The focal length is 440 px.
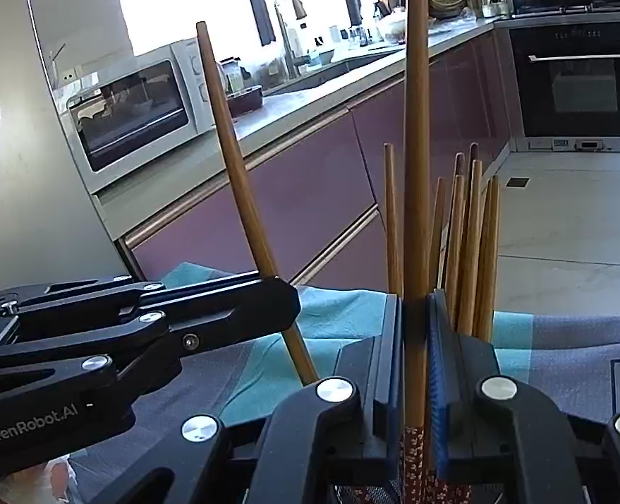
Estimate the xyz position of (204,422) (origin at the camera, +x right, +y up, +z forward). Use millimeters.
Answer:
(-21, -31, 74)

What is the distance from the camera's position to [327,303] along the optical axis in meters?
0.432

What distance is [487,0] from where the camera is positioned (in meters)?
2.187

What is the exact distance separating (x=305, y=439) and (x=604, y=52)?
2.384 m

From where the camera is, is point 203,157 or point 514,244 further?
point 514,244

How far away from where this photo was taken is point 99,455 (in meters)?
0.348

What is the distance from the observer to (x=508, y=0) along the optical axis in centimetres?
210.7

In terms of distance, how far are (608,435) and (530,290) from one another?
4.851 feet

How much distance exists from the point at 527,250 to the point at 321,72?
43.06 inches

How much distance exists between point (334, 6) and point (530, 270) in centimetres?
177.0

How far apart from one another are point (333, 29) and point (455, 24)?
27.93 inches

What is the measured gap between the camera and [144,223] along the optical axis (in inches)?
29.58

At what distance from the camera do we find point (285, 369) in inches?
14.82

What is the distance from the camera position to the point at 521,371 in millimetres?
282

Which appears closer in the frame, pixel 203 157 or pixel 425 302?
pixel 425 302

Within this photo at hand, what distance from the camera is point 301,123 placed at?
3.311ft

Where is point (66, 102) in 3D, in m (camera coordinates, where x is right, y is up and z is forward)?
(-0.535, 0.288, 0.779)

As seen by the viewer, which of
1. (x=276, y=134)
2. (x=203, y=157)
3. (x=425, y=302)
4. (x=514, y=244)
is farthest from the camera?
(x=514, y=244)

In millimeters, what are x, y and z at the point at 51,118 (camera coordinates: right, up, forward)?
(-384, 171, 526)

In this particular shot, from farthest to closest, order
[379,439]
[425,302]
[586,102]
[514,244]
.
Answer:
[586,102]
[514,244]
[425,302]
[379,439]

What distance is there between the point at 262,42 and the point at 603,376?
6.219ft

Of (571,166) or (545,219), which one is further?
(571,166)

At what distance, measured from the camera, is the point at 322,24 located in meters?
2.071
